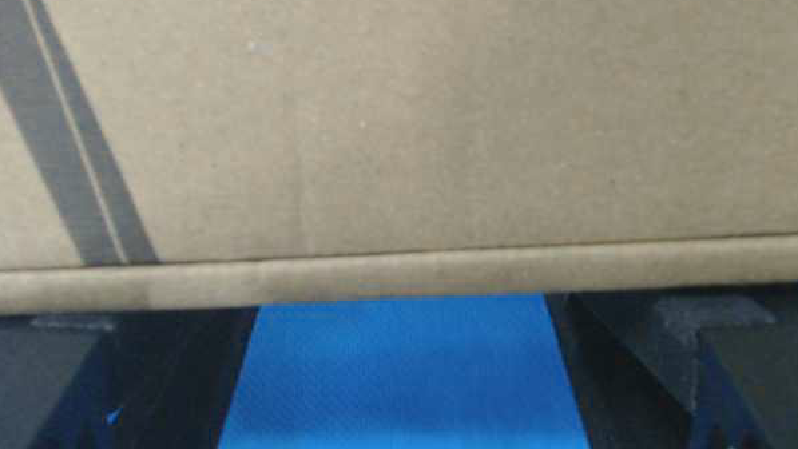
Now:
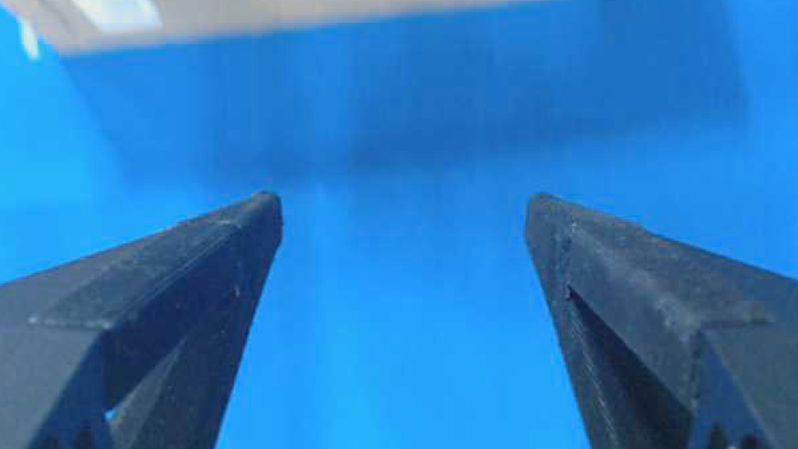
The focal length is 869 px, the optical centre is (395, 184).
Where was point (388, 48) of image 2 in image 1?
hidden
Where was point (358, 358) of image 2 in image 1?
out of view
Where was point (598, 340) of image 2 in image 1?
on the gripper
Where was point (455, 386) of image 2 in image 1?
out of view
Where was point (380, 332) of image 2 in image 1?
out of view
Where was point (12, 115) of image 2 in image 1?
out of view
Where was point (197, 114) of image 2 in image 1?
hidden
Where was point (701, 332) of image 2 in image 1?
on the gripper
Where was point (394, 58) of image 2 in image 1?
hidden
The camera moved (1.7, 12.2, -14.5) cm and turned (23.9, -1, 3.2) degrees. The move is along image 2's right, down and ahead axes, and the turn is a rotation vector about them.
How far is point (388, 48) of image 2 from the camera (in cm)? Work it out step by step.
Same point in image 1: hidden, so can't triangulate
Estimated depth ≈ 30.6 cm
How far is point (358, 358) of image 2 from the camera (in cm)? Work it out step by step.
Same point in image 1: out of view, so can't triangulate
Estimated depth ≈ 28.5 cm
